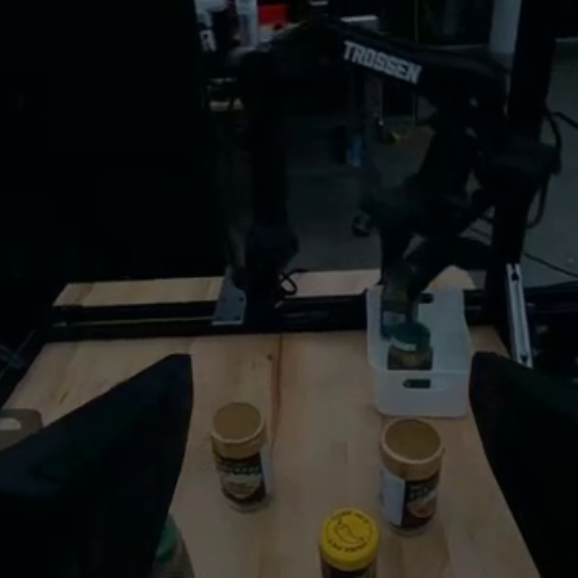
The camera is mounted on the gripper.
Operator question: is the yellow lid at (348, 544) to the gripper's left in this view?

Nope.

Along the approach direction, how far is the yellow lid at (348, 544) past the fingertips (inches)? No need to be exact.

About 9 inches along the axis.

